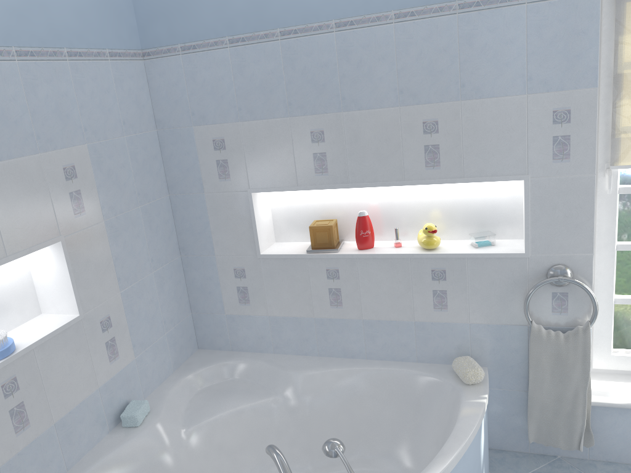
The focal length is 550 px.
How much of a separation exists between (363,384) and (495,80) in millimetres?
1498

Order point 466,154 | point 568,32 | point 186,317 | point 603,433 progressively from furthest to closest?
point 186,317 → point 603,433 → point 466,154 → point 568,32

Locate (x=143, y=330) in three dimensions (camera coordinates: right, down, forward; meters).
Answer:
(-0.82, 0.45, 2.61)

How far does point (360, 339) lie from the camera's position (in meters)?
2.71

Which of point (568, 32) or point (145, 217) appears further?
point (145, 217)

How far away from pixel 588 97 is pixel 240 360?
6.67 ft

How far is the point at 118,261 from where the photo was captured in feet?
8.05

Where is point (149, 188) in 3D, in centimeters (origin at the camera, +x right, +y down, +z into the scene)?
(-81, -23, 267)

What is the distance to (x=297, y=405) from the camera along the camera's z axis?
2.63 metres

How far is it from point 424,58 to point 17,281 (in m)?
1.87

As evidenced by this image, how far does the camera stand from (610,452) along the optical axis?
8.12 feet

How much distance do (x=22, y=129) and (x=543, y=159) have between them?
1995 mm

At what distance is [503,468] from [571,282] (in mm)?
941

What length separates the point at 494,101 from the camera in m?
2.20

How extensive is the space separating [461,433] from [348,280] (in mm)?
864

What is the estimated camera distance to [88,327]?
2.27m

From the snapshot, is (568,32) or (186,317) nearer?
(568,32)

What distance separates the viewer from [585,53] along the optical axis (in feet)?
6.72

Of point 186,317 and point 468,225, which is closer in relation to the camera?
point 468,225

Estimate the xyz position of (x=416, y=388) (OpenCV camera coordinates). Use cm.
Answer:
(47, 72, 257)

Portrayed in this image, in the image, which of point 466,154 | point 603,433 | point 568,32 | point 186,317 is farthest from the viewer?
point 186,317

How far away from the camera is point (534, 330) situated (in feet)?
7.72

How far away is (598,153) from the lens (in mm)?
2303
